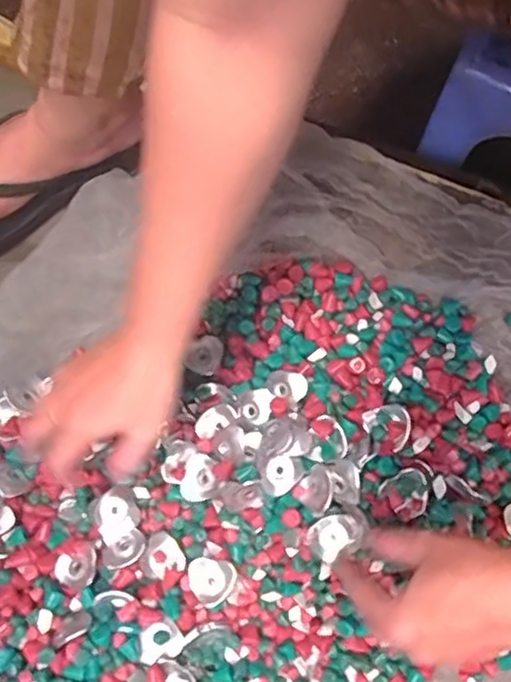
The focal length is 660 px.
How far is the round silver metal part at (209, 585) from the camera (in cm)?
51.1
